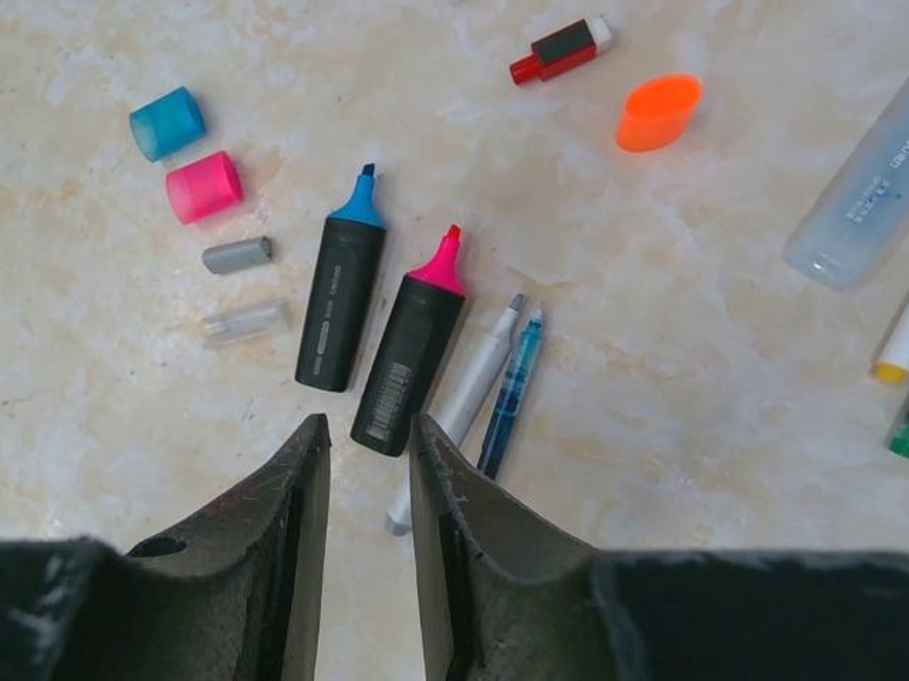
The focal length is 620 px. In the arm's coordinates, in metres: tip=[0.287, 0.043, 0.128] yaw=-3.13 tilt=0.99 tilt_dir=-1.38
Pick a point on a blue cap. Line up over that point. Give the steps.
Blue cap: pixel (166, 121)
Where the gripper would land: (443, 419)
Offset right in the picture ≈ -0.129 m
Offset up in the picture ≈ 0.140 m
Picture right, in the arm's axes = (cos(yaw), sin(yaw)) = (cos(-3.13), sin(-3.13)) = (-1.000, -0.012)
Picture up, in the arm's axes = (-sin(yaw), cos(yaw)) = (0.012, -1.000)
Move = offset right × picture right + offset up × picture up = -0.129 × (-1.000, -0.012) + 0.140 × (0.012, -1.000) = (0.131, -0.138) m
Goal = tip + move = (0.287, 0.043) + (0.131, -0.138) = (0.418, -0.095) m
Length of the move = √(0.131² + (-0.138)²) = 0.190 m
Lined up before the move (within 0.02 m)? 0.190 ≥ 0.02, so no
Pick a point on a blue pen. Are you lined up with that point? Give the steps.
Blue pen: pixel (504, 412)
Where the gripper would land: (443, 419)
Offset right in the picture ≈ 0.026 m
Offset up in the picture ≈ 0.004 m
Picture right, in the arm's axes = (cos(yaw), sin(yaw)) = (cos(-3.13), sin(-3.13)) = (-1.000, -0.012)
Picture up, in the arm's axes = (-sin(yaw), cos(yaw)) = (0.012, -1.000)
Move = offset right × picture right + offset up × picture up = 0.026 × (-1.000, -0.012) + 0.004 × (0.012, -1.000) = (-0.026, -0.004) m
Goal = tip + move = (0.287, 0.043) + (-0.026, -0.004) = (0.261, 0.039) m
Length of the move = √((-0.026)² + (-0.004)²) = 0.026 m
Lined up (within 0.02 m)? 0.026 ≥ 0.02, so no
